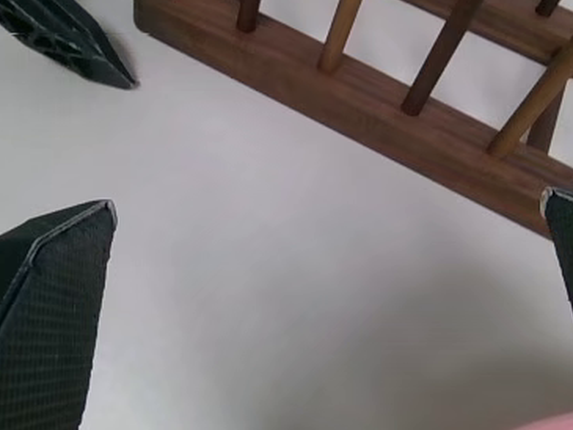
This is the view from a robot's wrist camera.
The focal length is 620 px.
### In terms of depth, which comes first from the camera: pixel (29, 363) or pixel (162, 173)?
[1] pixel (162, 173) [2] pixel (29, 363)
[2] pixel (29, 363)

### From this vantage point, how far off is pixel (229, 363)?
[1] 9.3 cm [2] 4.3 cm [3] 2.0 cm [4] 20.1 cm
[4] 20.1 cm

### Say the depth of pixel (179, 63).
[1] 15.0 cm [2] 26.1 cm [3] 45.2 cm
[2] 26.1 cm

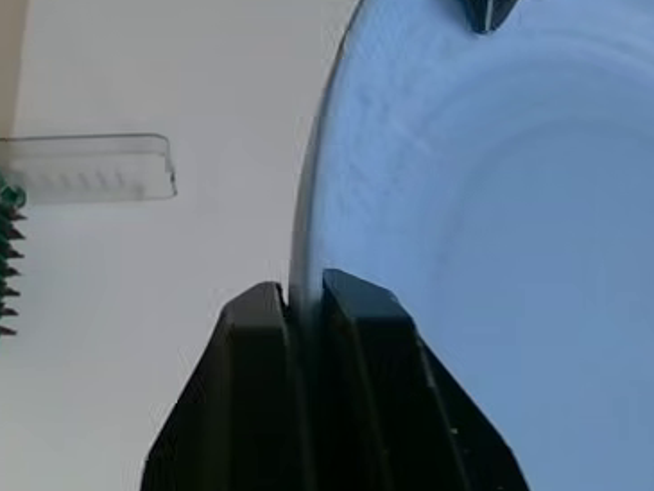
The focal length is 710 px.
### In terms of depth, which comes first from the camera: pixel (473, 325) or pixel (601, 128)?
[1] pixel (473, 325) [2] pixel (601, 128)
[1] pixel (473, 325)

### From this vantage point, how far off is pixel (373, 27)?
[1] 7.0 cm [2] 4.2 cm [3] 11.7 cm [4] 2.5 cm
[3] 11.7 cm

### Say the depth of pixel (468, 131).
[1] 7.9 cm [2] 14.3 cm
[2] 14.3 cm

